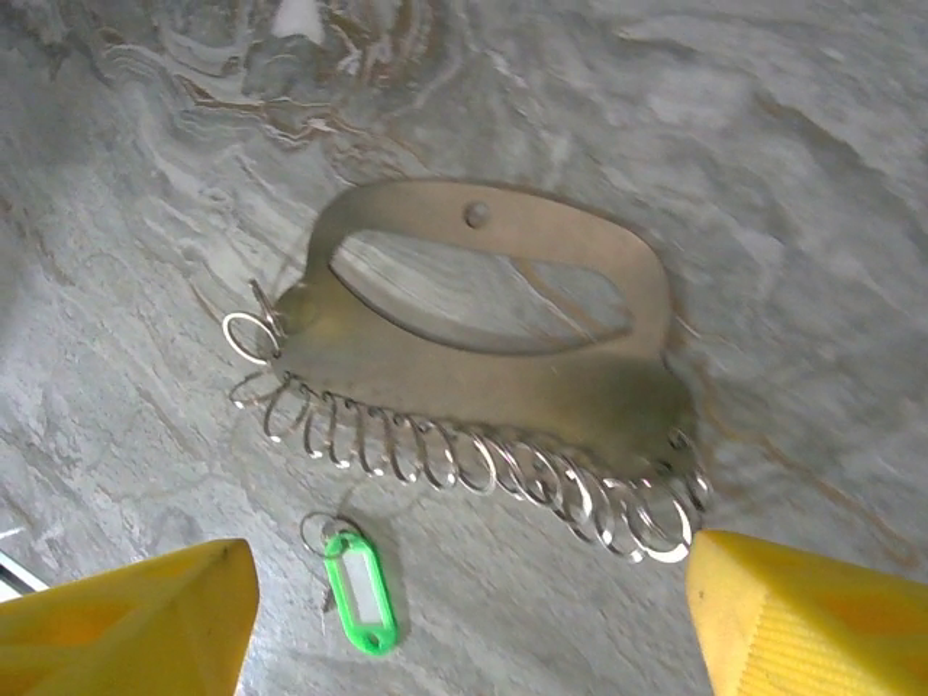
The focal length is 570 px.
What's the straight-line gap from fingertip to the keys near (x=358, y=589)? 13.5 cm
